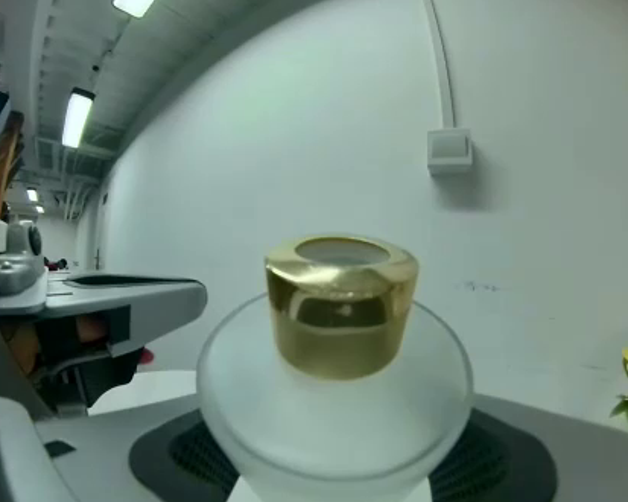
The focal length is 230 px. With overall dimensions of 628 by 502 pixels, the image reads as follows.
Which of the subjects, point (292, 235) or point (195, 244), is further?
point (195, 244)

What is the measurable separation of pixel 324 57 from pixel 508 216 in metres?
0.71

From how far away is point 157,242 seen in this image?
113.5cm

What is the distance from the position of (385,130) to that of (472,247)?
0.34m

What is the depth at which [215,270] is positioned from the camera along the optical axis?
809mm

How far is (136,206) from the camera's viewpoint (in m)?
1.42

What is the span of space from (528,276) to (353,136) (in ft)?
1.67

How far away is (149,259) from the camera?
3.898ft

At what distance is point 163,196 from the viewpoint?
1.14 m

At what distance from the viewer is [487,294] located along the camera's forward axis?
1.210ft

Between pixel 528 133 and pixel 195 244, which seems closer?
pixel 528 133

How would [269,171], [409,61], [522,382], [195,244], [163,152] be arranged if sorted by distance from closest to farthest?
[522,382], [409,61], [269,171], [195,244], [163,152]

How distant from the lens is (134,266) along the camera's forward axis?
1.35 metres

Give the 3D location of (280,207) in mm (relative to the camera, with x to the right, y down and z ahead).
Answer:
(-97, -126, 663)

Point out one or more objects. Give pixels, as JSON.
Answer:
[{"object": "bottle", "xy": [333, 403]}, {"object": "gold cap", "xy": [341, 306]}]

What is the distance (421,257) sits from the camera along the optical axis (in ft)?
1.46

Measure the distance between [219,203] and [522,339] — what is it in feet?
3.18

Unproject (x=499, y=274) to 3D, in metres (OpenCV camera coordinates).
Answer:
(0.356, 0.040, 0.361)
